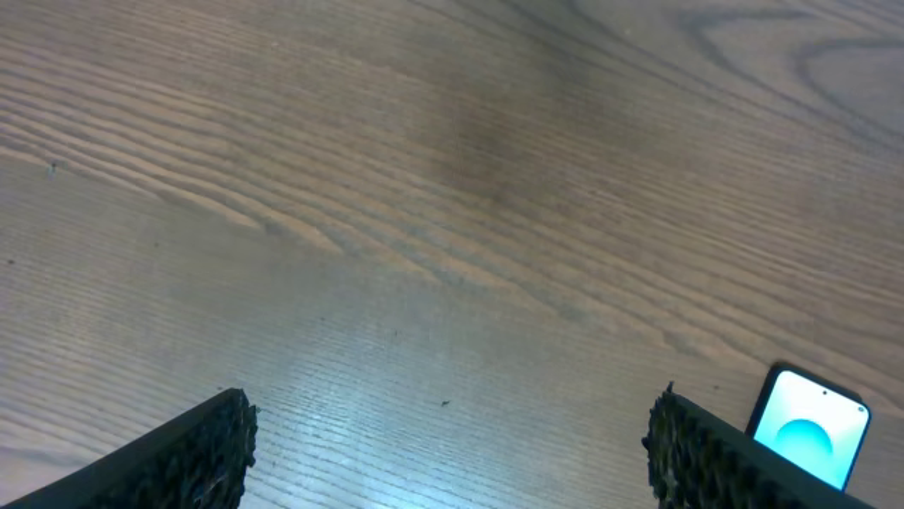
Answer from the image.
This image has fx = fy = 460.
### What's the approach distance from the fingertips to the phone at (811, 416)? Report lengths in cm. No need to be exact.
approx. 17 centimeters

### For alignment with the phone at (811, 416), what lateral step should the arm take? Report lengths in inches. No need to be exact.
10 inches right

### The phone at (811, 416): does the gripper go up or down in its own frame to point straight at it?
down

